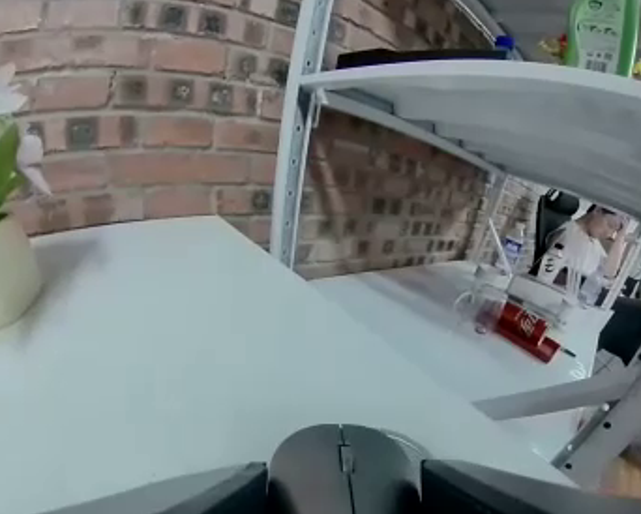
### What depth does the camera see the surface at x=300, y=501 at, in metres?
0.070 meters

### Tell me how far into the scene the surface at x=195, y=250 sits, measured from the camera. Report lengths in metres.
0.343 meters

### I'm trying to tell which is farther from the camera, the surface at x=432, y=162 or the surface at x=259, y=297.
the surface at x=432, y=162

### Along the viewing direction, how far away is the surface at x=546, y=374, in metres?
0.419 meters

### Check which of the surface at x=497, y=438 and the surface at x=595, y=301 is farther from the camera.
the surface at x=595, y=301

